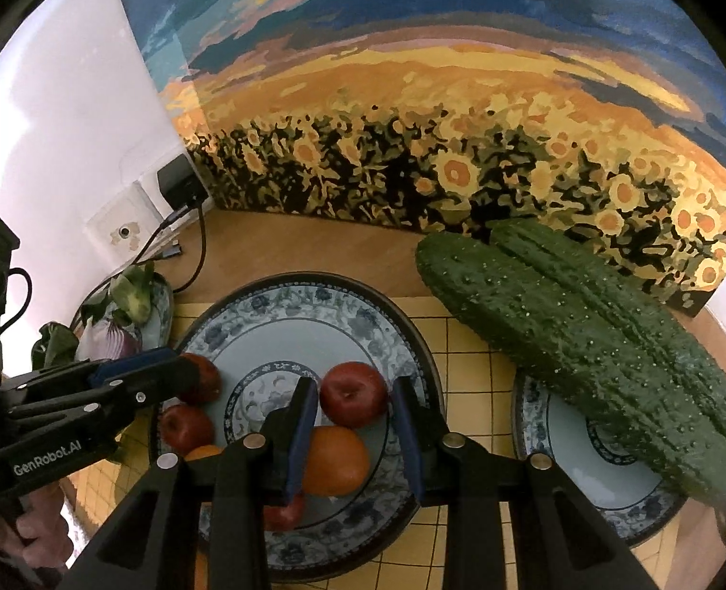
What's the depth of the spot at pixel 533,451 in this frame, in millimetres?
103

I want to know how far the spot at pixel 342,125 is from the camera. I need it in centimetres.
17.1

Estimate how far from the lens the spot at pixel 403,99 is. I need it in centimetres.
13.9

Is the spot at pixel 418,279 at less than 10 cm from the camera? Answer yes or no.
no

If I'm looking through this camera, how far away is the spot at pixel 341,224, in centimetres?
24.6

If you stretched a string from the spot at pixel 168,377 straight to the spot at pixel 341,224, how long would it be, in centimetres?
18.0

